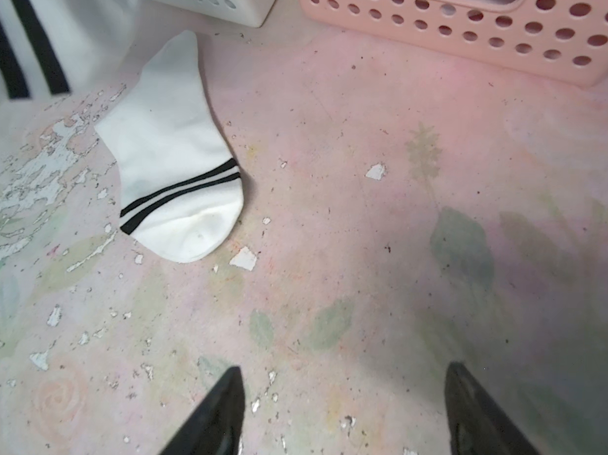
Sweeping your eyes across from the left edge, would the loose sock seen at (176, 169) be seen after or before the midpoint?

Before

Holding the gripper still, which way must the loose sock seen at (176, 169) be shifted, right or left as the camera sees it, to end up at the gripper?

Right

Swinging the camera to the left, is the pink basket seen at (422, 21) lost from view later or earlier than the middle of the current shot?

Earlier

